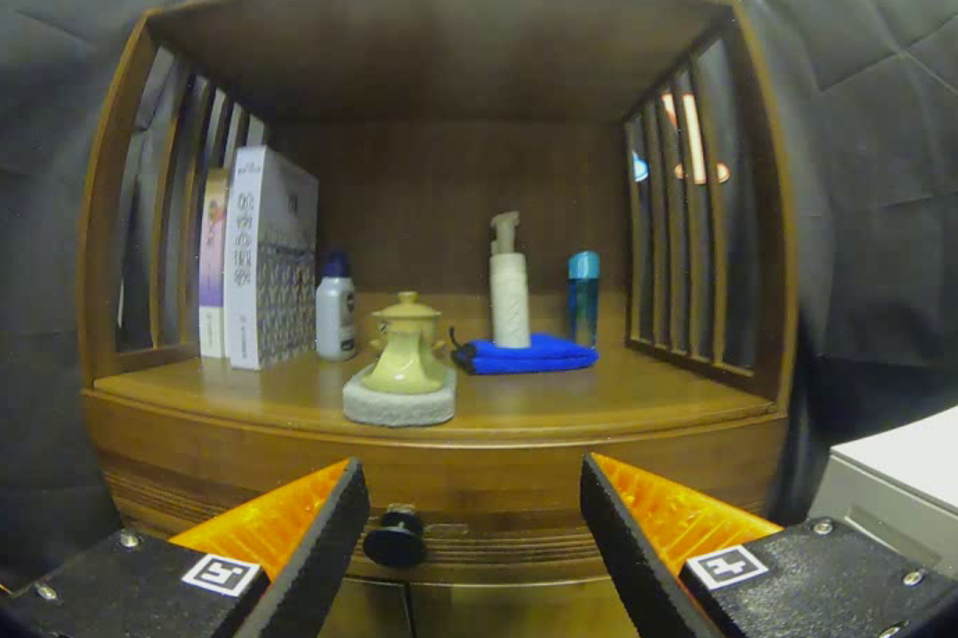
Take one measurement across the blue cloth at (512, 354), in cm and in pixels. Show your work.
True size ≈ 13.5 cm
Edges: (463, 358), (592, 348)
Size in pixels = √((592 - 463)² + (358 - 348)²) = 129 px
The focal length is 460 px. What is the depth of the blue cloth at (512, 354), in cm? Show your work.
Depth = focal length · true size / size in pixels = 460 · 13.5 / 129 = 48.1 cm
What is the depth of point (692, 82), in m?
0.389
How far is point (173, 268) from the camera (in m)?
0.403
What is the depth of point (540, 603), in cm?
24.7
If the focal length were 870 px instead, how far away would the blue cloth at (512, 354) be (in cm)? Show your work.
Depth = focal length · true size / size in pixels = 870 · 13.5 / 129 = 91.0 cm
